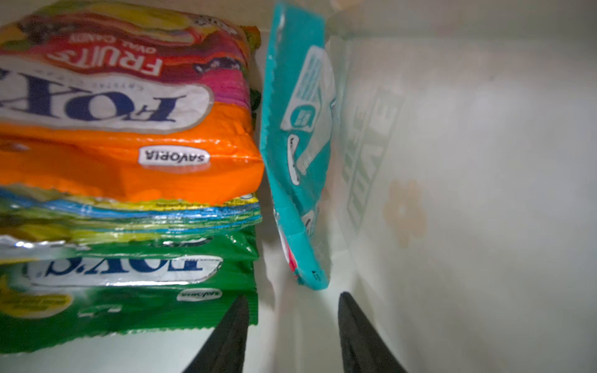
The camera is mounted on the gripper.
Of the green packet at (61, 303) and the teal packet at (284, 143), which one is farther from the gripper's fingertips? the green packet
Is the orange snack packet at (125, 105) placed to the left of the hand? yes
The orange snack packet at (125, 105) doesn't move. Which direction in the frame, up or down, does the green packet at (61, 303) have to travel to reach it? up
